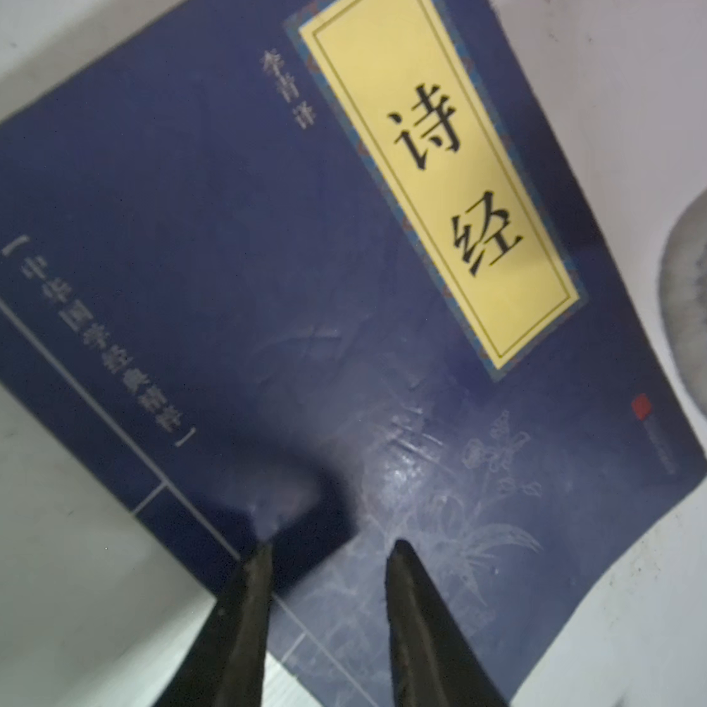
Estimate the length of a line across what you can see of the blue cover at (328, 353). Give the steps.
True size ≈ 18.5 cm
Opposite edges: (125, 42), (532, 666)
Size in the image = √((532 - 125)² + (666 - 42)²) = 745 px
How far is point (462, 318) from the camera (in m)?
0.114
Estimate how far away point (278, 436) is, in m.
0.098
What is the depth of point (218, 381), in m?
0.092
